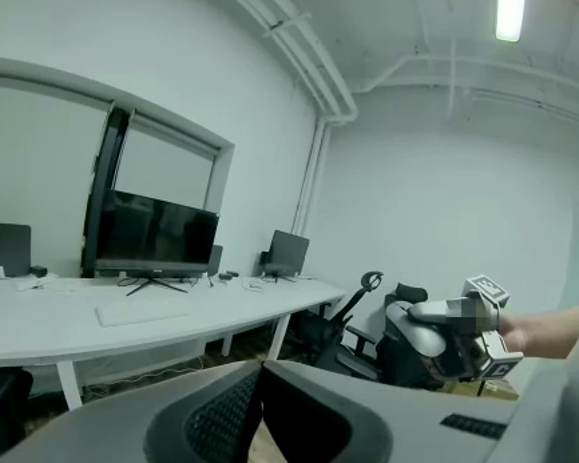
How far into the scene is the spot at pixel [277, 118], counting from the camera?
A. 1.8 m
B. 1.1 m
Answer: A
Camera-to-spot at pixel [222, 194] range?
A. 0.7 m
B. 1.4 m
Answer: B
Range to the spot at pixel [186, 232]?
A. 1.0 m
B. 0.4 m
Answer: A
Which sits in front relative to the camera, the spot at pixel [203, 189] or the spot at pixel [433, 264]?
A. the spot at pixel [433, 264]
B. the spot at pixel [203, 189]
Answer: B
